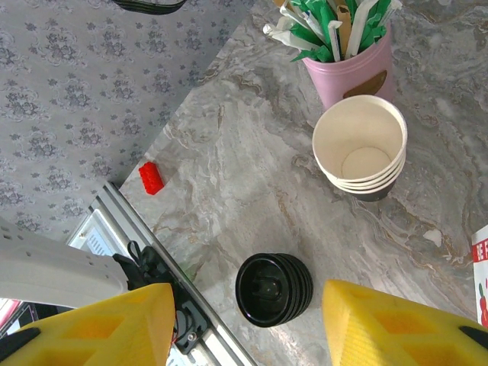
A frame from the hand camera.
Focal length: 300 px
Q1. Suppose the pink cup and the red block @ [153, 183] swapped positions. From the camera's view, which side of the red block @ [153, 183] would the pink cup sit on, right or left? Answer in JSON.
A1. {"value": "left"}

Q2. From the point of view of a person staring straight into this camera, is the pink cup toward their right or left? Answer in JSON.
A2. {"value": "left"}

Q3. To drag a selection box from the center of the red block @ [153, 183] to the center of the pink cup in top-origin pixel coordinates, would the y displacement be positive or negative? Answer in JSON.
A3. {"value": "negative"}

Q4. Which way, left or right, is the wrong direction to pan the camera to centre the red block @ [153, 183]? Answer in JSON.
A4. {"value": "right"}

